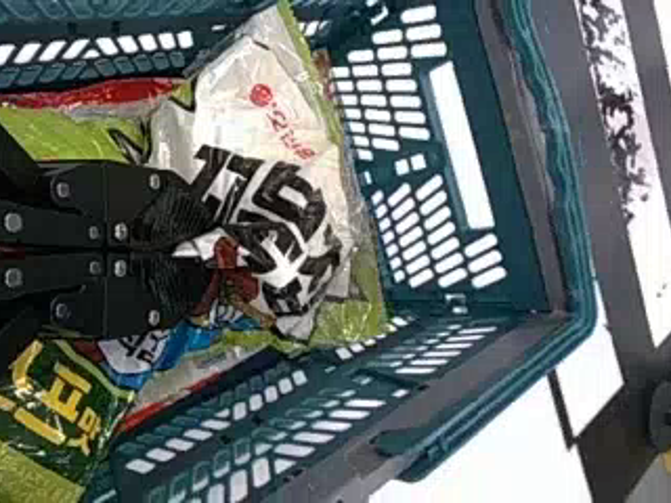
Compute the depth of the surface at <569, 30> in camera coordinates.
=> About 178.4 cm from the camera.
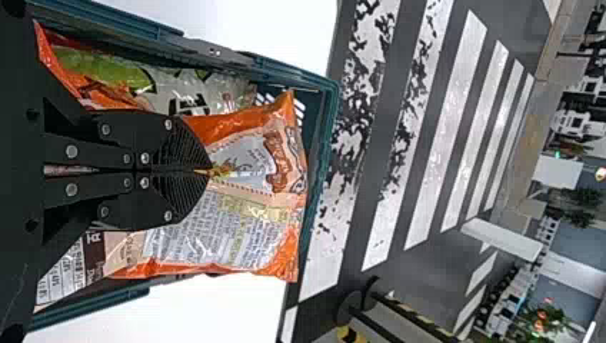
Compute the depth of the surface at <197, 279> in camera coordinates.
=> About 47.5 cm from the camera.
